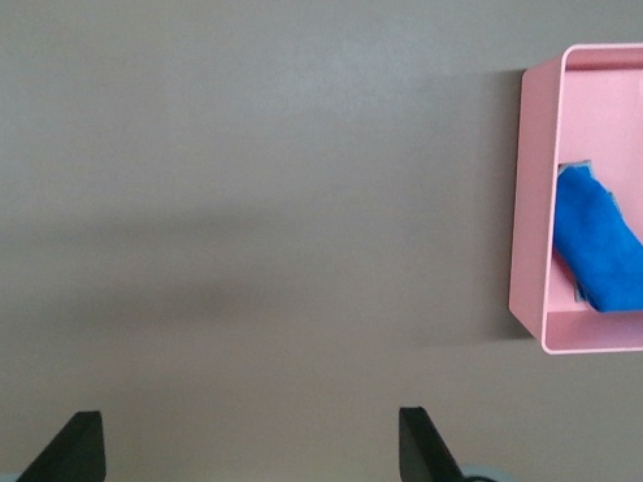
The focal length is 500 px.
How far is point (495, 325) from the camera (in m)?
0.644
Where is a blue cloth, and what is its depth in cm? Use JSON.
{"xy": [618, 277], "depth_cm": 59.0}
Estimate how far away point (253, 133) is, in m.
0.593
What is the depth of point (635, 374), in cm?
66.1
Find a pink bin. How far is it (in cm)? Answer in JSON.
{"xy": [616, 107], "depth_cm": 59.3}
